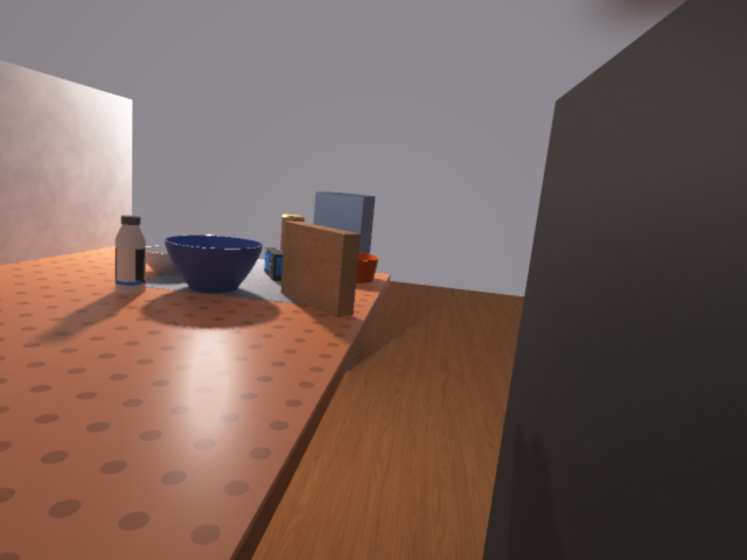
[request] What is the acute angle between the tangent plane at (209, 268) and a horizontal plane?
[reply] 63°
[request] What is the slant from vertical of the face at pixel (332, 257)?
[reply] 0°
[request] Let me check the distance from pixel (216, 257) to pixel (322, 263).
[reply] 7.2 in
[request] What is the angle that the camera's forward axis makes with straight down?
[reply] 79°
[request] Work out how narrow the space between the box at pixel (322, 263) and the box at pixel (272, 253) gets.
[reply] 3.9 in
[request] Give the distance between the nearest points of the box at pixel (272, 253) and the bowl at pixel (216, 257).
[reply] 2.4 in
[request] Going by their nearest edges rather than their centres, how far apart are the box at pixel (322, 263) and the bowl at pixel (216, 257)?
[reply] 1.5 in
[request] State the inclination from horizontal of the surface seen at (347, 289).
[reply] 90°
